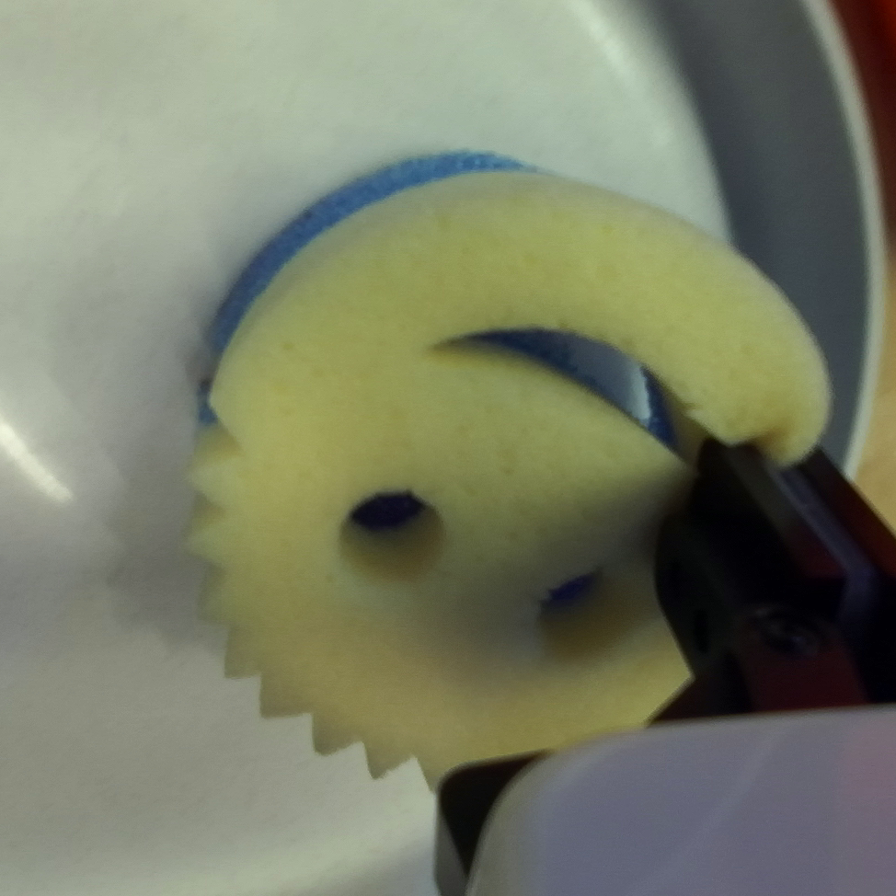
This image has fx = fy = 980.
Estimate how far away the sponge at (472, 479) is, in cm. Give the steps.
Real span ~ 9.9 cm
Opposite edges: (325, 751), (626, 198)
Apparent span = sqrt((626 - 325)**2 + (751 - 198)**2) = 630 px
Depth = focal length * real span / apparent span = 980 * 9.9 / 630 = 15.4 cm
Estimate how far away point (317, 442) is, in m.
0.141
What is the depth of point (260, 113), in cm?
15.4
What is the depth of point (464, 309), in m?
0.132
